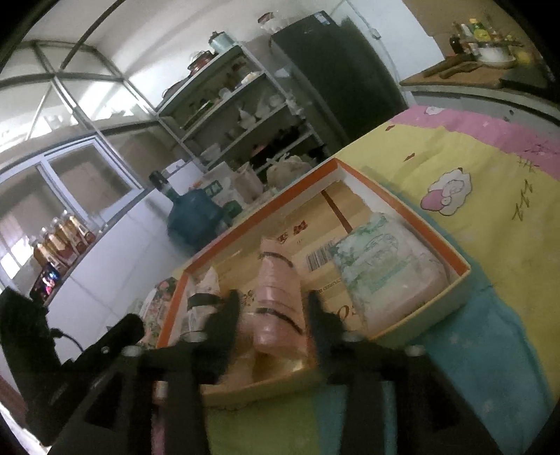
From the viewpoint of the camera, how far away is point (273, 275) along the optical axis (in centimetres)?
15.3

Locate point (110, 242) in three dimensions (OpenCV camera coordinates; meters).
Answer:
(-0.656, 0.012, 0.678)

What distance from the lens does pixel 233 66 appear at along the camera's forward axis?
157.7 cm

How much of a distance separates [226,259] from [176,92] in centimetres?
192.3

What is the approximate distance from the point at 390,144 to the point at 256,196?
126.4 centimetres

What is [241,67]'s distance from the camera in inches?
62.36

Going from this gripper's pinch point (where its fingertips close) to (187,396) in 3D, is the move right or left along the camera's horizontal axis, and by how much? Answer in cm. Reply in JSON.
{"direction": "left", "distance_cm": 2.7}

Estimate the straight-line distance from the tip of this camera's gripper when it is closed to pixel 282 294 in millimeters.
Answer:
13

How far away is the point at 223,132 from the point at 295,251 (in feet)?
6.741

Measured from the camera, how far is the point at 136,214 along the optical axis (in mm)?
888

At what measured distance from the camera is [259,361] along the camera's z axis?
0.502 ft

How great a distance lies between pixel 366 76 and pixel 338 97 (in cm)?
35.8

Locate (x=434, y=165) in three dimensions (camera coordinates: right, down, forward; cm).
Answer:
(16.5, -7.6, 16.8)

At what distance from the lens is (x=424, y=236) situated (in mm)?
109

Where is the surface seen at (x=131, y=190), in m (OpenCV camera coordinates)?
(-0.868, -0.294, 1.065)

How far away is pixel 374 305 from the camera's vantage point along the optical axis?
10.5 centimetres

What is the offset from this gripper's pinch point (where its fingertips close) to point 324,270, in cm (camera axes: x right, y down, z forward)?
(4.2, -1.0, 5.4)

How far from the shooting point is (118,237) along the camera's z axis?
0.728 meters

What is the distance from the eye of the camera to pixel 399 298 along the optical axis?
0.317 ft

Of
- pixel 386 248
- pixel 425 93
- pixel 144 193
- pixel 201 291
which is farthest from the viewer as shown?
pixel 144 193

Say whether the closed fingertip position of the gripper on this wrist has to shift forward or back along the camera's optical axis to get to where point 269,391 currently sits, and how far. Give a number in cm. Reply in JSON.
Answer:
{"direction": "back", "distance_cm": 1.8}

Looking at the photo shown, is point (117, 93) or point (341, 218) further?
point (117, 93)

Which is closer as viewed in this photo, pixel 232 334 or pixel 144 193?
pixel 232 334

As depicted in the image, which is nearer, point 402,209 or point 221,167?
point 402,209

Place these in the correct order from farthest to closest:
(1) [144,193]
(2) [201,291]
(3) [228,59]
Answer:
(3) [228,59], (1) [144,193], (2) [201,291]

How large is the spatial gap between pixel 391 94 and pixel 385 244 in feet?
6.640

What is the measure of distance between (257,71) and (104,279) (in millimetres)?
1877
